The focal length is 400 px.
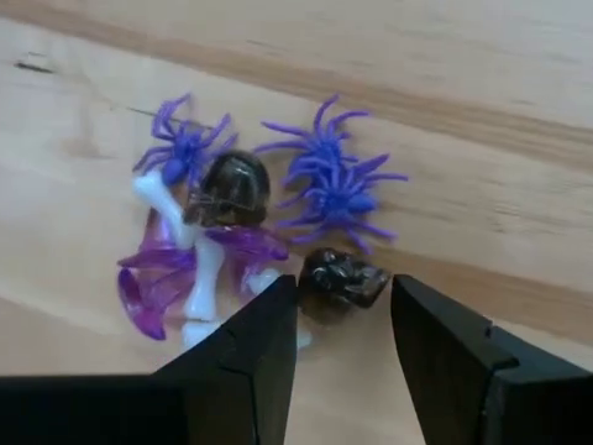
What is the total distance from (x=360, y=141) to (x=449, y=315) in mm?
53

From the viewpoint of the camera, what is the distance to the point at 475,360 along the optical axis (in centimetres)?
6.1

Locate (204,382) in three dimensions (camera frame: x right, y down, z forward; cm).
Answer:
(-0.9, 1.6, 3.9)

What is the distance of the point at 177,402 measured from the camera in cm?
3.5

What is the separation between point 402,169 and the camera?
109mm

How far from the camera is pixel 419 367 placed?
0.08 meters

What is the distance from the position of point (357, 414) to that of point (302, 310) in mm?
36

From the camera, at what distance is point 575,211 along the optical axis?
0.333 feet

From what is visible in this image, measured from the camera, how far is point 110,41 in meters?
0.12

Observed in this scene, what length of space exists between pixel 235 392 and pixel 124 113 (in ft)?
0.33

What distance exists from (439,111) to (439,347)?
0.06 m

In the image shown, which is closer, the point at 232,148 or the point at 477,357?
the point at 477,357

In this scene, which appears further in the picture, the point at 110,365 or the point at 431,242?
the point at 110,365

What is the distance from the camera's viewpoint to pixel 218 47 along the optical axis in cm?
11.4

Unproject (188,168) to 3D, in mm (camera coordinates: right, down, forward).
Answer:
(-31, -16, 118)

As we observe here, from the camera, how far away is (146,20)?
0.386ft

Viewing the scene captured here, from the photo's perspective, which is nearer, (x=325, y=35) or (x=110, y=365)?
(x=325, y=35)

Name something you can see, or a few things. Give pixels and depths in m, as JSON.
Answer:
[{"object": "whitish bone", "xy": [204, 265], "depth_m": 0.118}]
